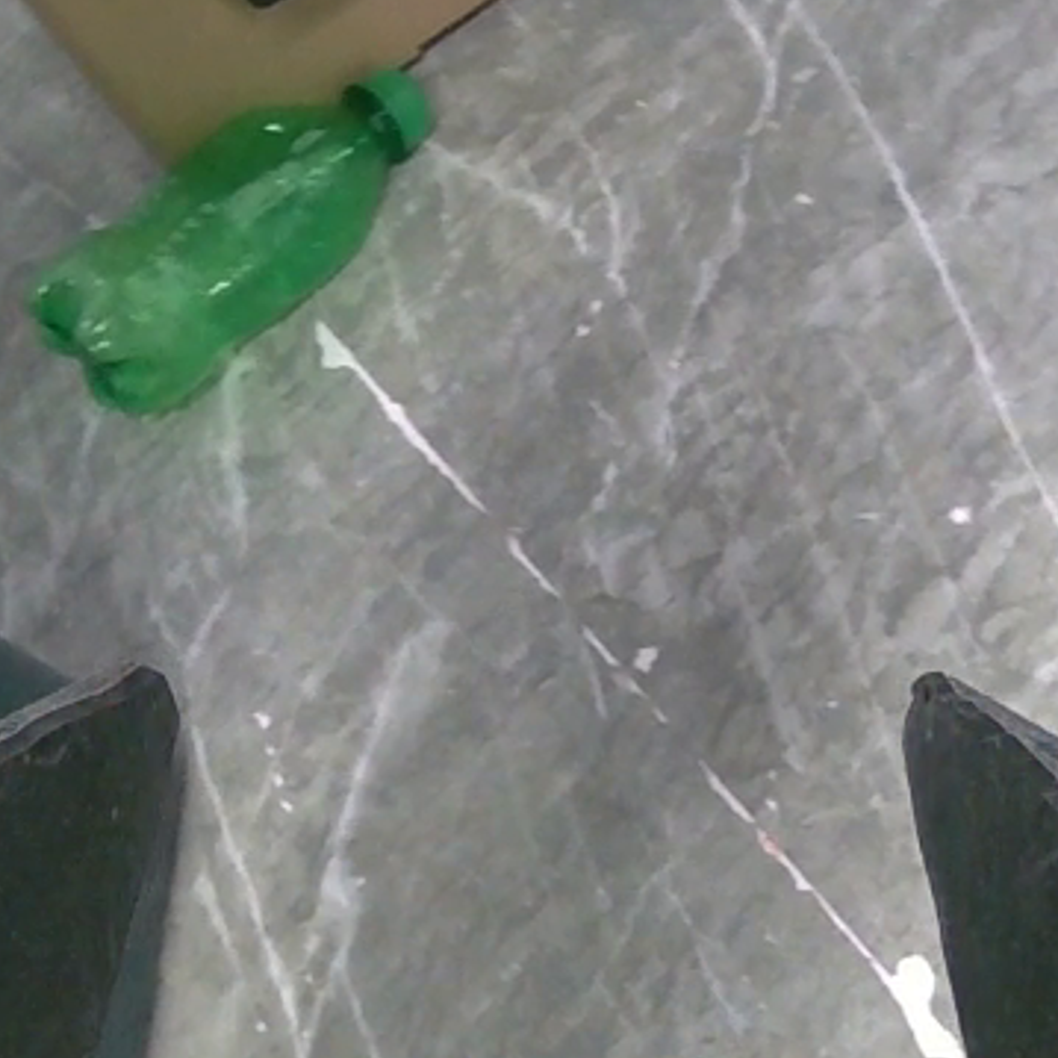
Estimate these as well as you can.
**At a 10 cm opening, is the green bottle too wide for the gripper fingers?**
No.

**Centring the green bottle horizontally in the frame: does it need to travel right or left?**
Right.

